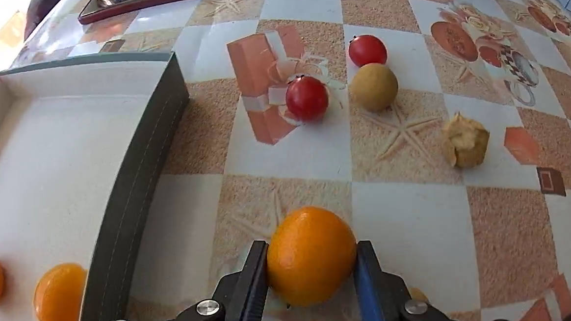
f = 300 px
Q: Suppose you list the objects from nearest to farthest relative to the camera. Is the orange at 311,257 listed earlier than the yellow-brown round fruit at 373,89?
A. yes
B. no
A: A
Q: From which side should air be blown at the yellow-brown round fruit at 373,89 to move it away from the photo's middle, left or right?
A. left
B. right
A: A
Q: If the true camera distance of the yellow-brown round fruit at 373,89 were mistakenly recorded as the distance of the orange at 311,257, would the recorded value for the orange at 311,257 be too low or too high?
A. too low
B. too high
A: B
